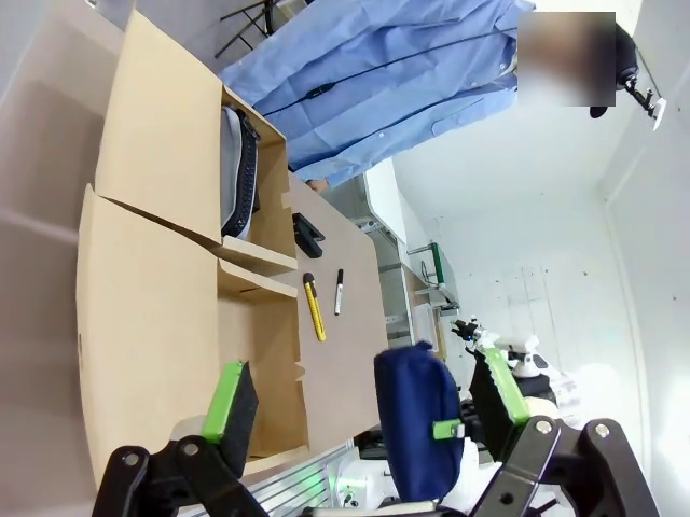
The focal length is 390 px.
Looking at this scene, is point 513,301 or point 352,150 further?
point 513,301

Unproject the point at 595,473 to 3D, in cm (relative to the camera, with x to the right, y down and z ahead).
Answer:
(6.1, 5.1, 7.1)

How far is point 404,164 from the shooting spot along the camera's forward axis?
11.190 feet

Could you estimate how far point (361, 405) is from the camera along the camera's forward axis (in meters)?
0.943

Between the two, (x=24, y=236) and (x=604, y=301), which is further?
(x=604, y=301)

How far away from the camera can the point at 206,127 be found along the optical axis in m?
0.442

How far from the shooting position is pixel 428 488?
43.5cm

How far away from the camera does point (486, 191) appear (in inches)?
143.99

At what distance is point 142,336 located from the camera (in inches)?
10.65

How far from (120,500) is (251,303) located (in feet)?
1.779

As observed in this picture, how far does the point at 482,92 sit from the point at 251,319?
0.679 m

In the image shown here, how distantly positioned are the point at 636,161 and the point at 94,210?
12.432 ft

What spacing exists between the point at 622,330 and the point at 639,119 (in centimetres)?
188.7

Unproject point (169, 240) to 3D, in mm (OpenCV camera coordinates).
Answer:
(-159, -21, 332)

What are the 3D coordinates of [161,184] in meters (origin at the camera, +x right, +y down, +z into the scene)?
(-0.180, -0.078, 0.351)

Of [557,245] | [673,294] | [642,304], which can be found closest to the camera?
[673,294]

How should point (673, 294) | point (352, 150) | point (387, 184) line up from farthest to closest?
point (673, 294) > point (387, 184) > point (352, 150)

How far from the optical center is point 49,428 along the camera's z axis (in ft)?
0.854

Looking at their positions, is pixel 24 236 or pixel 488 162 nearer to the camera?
pixel 24 236

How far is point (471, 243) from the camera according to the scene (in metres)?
3.854

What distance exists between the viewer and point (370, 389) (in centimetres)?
102.1

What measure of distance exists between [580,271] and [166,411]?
151.01 inches

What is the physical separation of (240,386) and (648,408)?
3.852 meters
